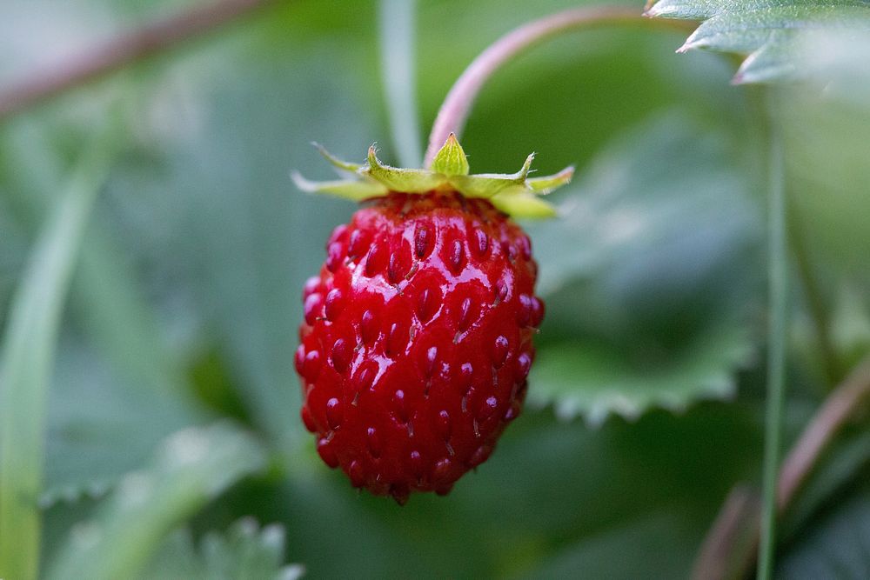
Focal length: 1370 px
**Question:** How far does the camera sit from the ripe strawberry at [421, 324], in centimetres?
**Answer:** 6.5cm

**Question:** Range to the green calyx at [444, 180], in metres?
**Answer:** 0.068m

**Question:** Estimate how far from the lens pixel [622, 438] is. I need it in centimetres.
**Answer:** 8.5cm

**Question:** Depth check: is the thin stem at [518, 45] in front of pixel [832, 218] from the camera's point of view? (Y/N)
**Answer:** Y

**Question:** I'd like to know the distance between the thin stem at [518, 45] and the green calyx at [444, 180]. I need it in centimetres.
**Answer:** 1.0cm

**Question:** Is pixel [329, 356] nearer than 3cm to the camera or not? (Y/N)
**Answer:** N

